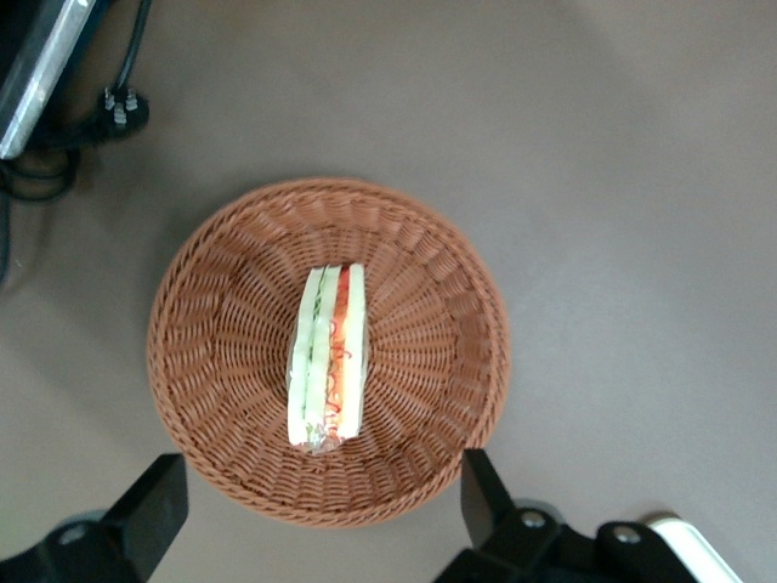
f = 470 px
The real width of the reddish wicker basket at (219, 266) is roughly 11.4 inches.
